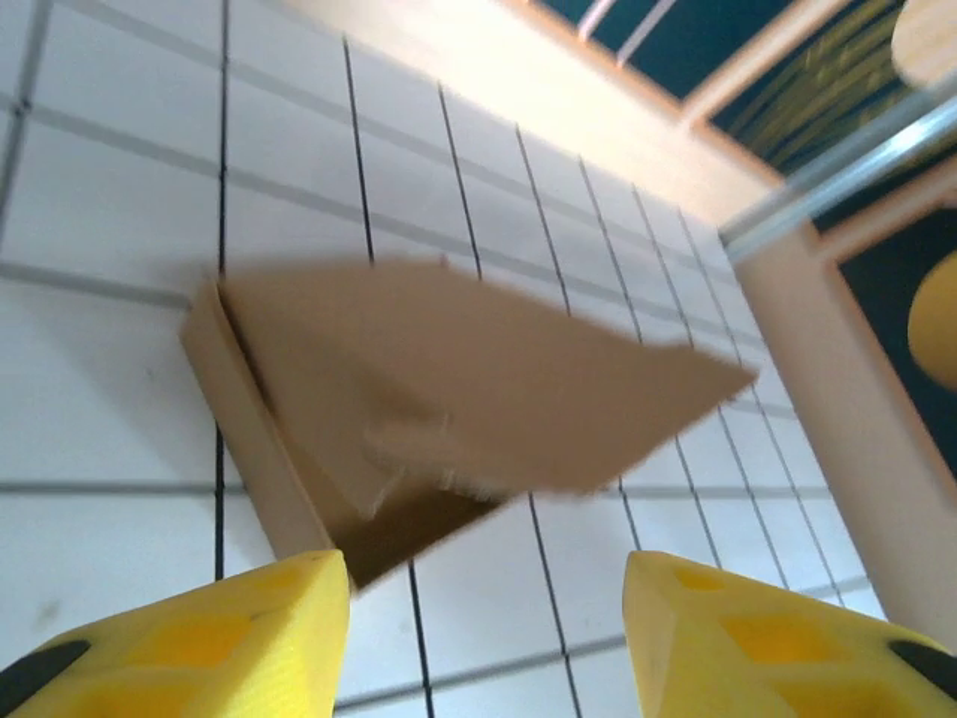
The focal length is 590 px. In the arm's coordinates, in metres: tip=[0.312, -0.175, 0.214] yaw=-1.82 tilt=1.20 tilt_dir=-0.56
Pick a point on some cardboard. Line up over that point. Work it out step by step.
Cardboard: pixel (391, 397)
Spot straight below the gripper: (151, 700)
Gap right in the image ≈ 0.021 m
Gap up in the image ≈ 0.082 m
Image right, in the arm's axes = (cos(yaw), sin(yaw)) = (cos(-1.82), sin(-1.82)) = (-0.247, -0.969)
Image up, in the arm's axes = (-sin(yaw), cos(yaw)) = (0.969, -0.247)
Move = gap right × image right + gap up × image up = 0.021 × (-0.247, -0.969) + 0.082 × (0.969, -0.247) = (0.074, -0.041) m
Goal = tip + move = (0.312, -0.175) + (0.074, -0.041) = (0.386, -0.216) m
Length of the move = √(0.074² + (-0.041)²) = 0.085 m
Already lined up (within 0.02 m)? 0.085 ≥ 0.02, so no
